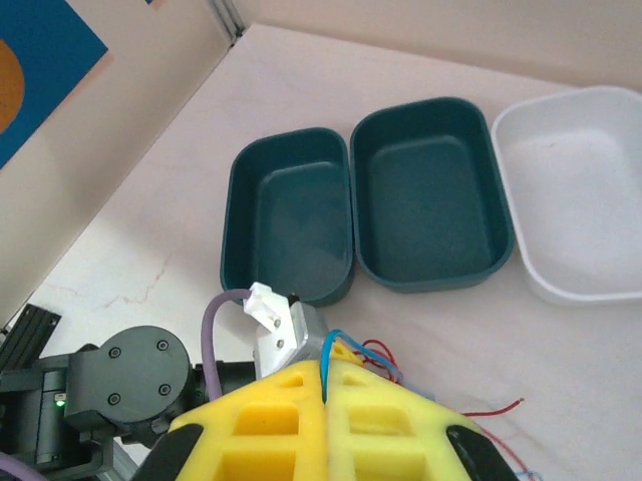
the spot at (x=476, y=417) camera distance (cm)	39
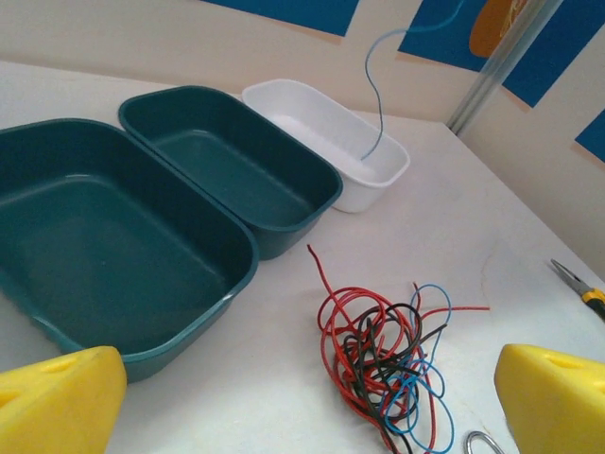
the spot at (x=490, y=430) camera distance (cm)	35
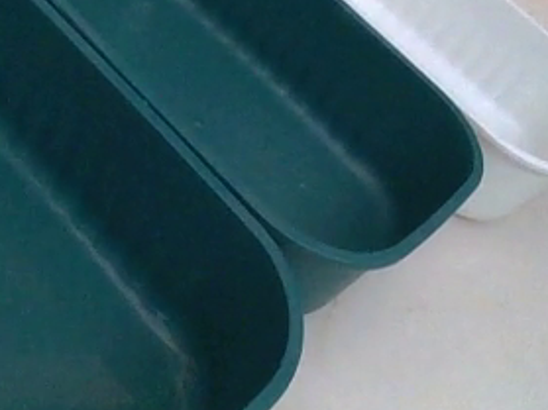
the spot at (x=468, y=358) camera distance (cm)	39
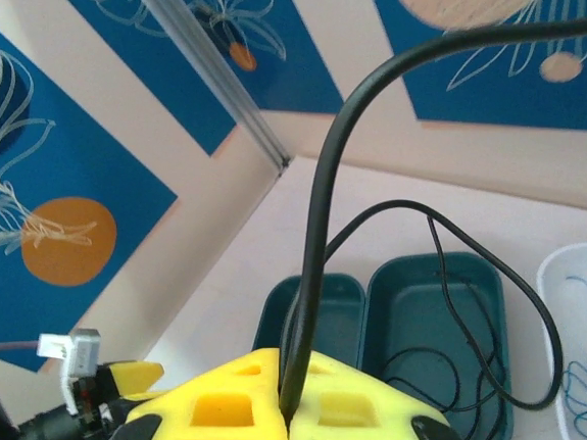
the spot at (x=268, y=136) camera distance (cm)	91
